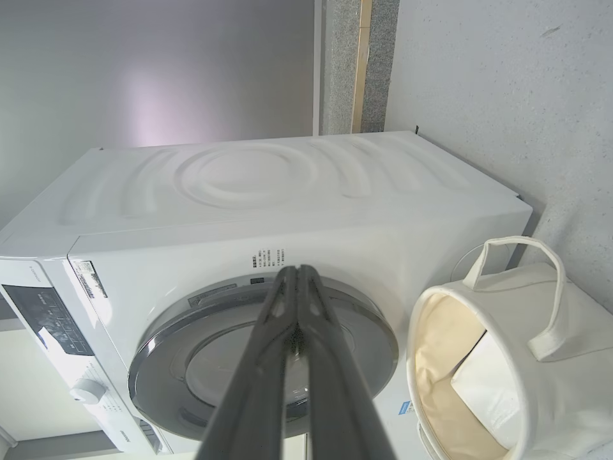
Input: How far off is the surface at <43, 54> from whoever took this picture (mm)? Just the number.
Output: 1012
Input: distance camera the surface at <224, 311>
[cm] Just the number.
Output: 44.1
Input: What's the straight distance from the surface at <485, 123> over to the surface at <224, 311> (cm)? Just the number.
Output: 61.8
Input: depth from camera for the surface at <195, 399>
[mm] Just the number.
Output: 632
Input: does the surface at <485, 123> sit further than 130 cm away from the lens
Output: no
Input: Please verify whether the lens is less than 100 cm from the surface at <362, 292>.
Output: yes
